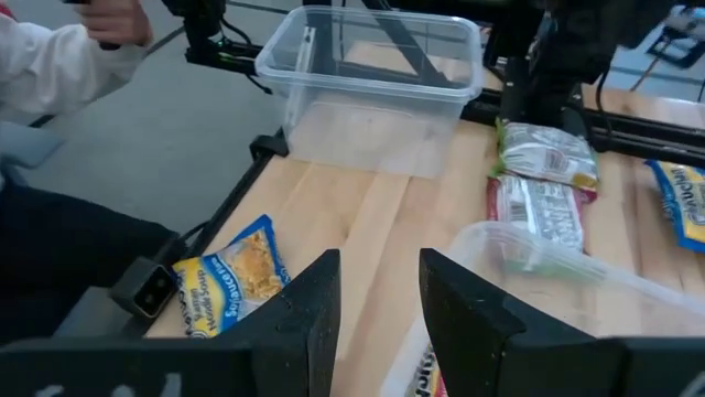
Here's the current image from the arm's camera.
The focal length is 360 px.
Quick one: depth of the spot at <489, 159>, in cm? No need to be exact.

52

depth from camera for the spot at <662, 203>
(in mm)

470

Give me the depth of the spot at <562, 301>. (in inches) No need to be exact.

15

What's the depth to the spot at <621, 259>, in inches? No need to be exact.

16

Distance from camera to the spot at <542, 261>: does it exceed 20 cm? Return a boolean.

true

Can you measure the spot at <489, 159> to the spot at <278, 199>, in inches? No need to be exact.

12

